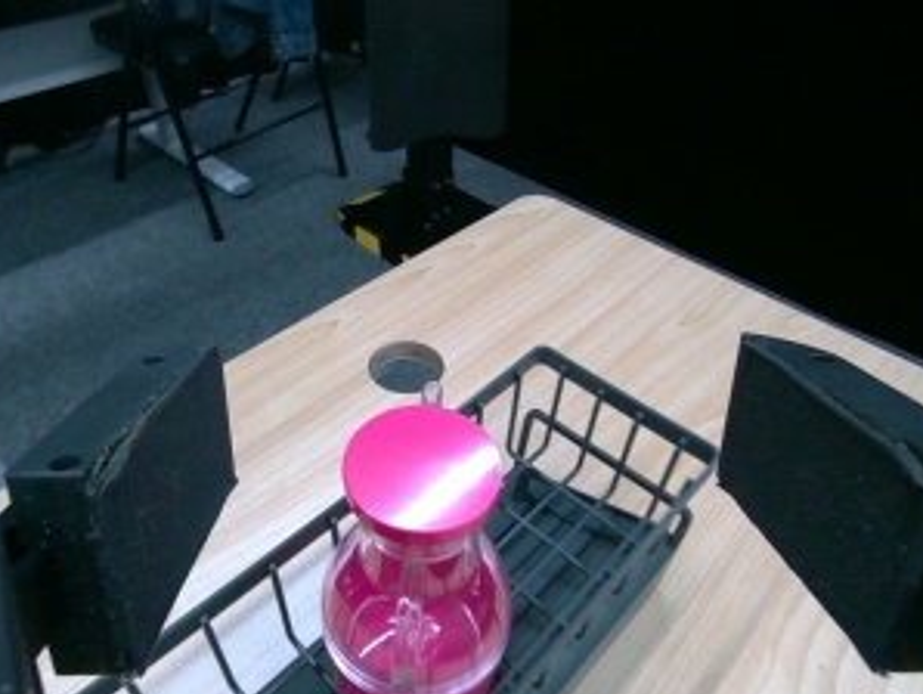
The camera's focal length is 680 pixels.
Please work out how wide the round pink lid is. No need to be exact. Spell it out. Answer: four centimetres
